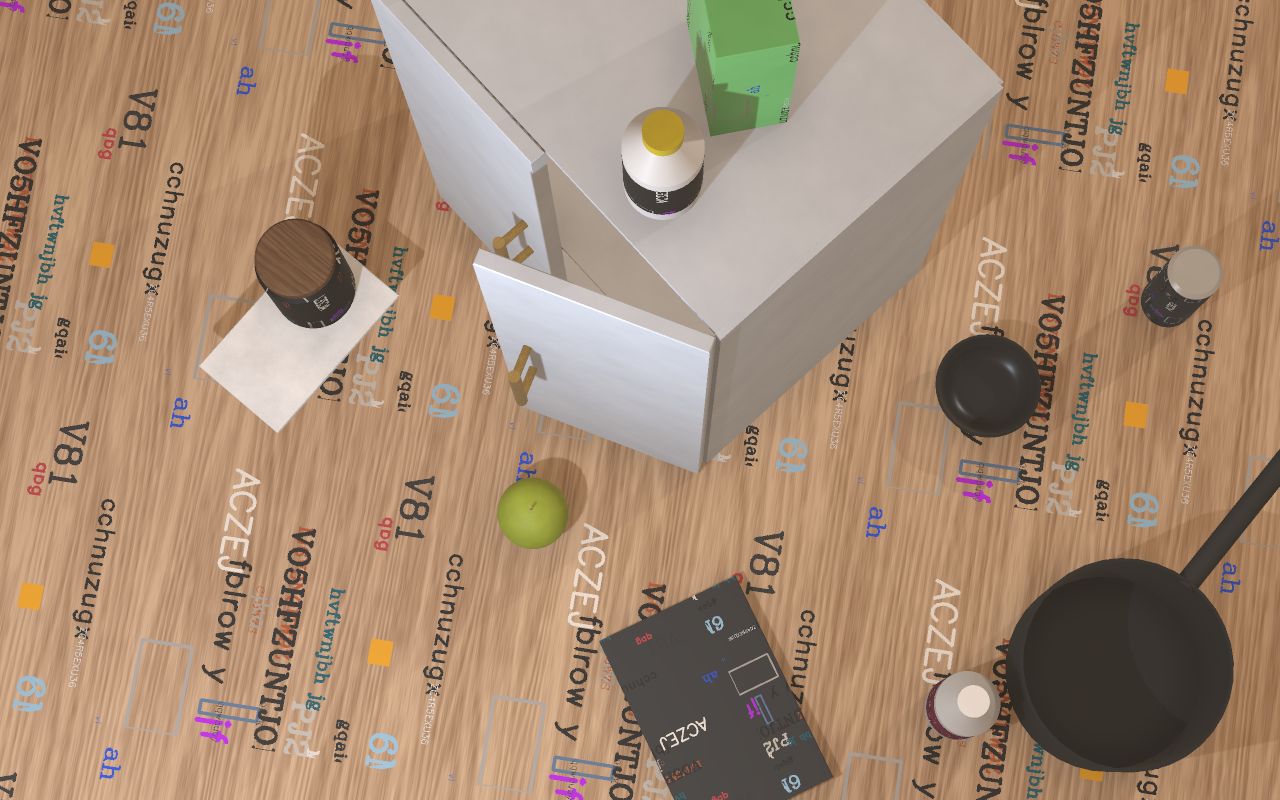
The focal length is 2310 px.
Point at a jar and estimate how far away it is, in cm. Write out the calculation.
Position in the image: (304, 273)
Opposite edges: (270, 296), (339, 250)
Apparent size = √((339 − 270)² + (296 − 250)²) = 83 px
Physical size ≈ 7.8 cm
Distance = focal length × physical size / apparent size = 2310 × 7.8 / 83 = 217.1 cm
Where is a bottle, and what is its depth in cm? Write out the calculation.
Position in the image: (663, 162)
Opposite edges: (622, 163), (703, 163)
Apparent size = 703 − 622 = 81 px
Physical size ≈ 5.8 cm
Distance = focal length × physical size / apparent size = 2310 × 5.8 / 81 = 165.4 cm
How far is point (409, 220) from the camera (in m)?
2.36
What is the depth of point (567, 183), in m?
2.06
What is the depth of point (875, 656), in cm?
227.9
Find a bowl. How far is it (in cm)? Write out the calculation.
Position in the image: (988, 385)
Opposite edges: (941, 362), (1035, 409)
Apparent size = √((1035 − 941)² + (409 − 362)²) = 105 px
Physical size ≈ 10.5 cm
Distance = focal length × physical size / apparent size = 2310 × 10.5 / 105 = 231.0 cm
